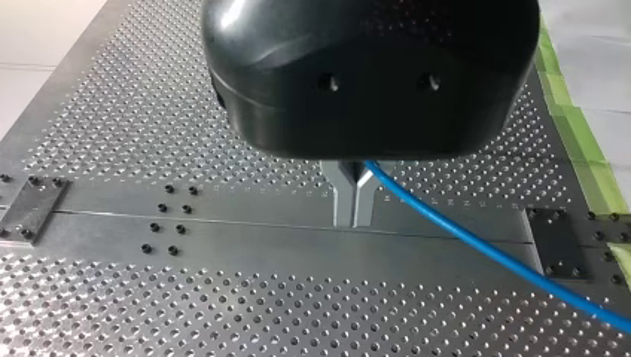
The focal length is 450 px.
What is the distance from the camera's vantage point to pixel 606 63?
0.788 metres

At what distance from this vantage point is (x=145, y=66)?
0.749 metres

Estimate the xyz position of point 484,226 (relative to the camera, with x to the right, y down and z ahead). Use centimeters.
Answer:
(19.9, 4.2, 54.9)

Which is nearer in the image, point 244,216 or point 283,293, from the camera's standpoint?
point 283,293

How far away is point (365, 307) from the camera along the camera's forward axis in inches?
18.75

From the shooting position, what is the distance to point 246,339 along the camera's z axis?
45.1 cm

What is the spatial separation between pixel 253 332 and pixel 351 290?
11.3cm

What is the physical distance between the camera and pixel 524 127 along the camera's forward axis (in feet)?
2.196

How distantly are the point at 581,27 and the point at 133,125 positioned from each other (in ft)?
2.708

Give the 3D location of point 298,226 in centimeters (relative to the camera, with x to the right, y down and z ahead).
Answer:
(-2.7, 4.1, 54.3)

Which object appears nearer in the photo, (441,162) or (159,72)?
(441,162)

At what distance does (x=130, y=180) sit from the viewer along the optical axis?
1.920 ft

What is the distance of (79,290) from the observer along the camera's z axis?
48.2 centimetres

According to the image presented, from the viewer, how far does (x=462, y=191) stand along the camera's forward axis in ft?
1.921

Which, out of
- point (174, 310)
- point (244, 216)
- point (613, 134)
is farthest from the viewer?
point (613, 134)

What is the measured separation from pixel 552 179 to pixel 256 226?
39.3 centimetres

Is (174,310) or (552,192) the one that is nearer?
(174,310)

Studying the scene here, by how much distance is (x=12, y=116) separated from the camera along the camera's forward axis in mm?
698

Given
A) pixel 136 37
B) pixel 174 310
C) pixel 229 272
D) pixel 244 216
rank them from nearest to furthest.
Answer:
pixel 174 310, pixel 229 272, pixel 244 216, pixel 136 37

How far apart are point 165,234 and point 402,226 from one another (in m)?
0.281

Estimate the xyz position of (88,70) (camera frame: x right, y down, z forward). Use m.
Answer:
(-0.377, -0.198, 0.737)

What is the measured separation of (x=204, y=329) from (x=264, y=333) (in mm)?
60

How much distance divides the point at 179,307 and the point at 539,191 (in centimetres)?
46.2
